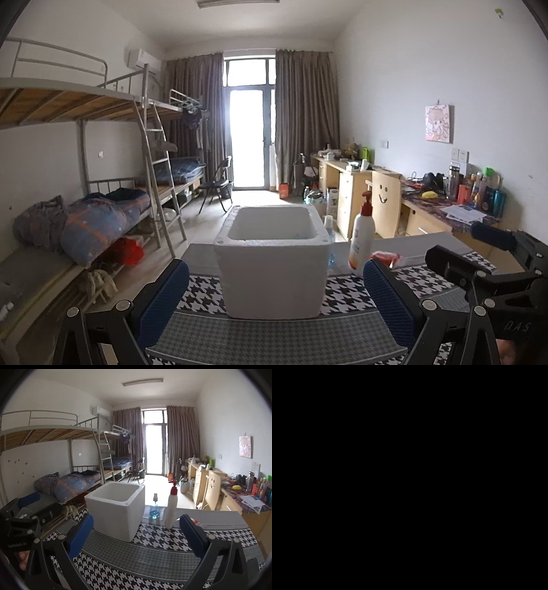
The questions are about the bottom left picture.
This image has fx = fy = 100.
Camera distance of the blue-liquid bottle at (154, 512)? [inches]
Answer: 17.7 in.
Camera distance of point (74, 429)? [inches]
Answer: 50.6 in.
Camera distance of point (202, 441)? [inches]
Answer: 105.5 in.
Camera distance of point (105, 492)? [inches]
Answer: 16.8 in.
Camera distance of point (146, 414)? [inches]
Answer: 132.3 in.
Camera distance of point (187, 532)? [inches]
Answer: 3.3 in.
